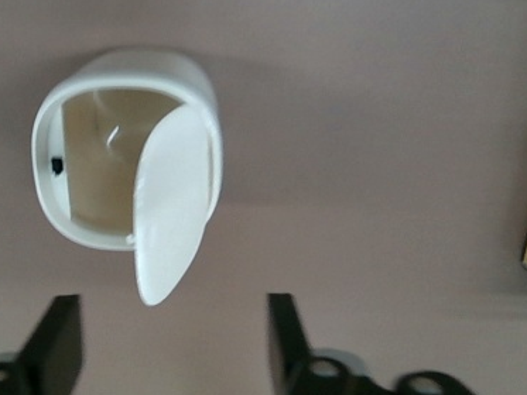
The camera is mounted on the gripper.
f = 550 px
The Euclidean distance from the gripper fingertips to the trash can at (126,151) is 34.5 centimetres.
